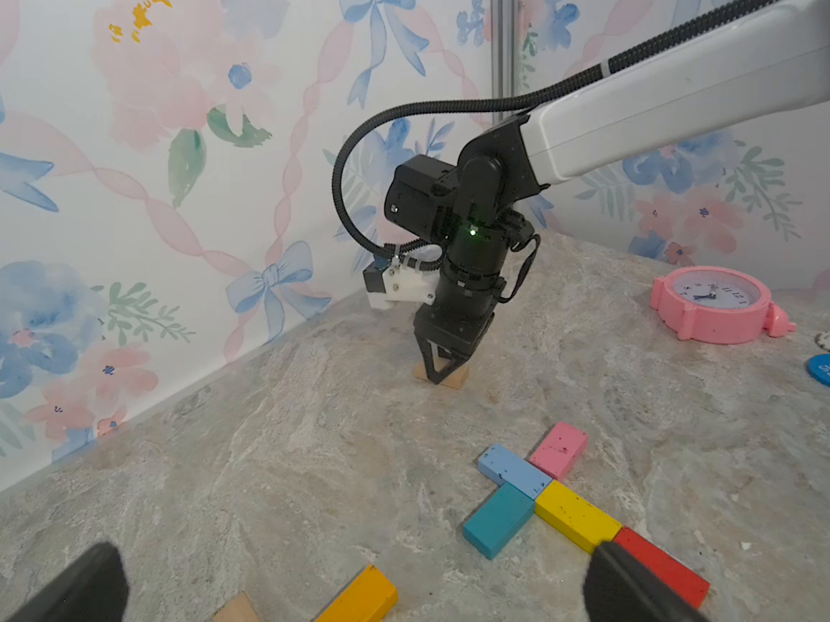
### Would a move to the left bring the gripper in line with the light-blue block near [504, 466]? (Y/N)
N

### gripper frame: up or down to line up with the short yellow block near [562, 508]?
down

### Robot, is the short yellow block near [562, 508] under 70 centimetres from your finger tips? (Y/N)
Y

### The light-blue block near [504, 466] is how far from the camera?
44.2 centimetres

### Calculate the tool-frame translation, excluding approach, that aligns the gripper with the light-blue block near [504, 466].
right 13.4 centimetres and down 24.9 centimetres

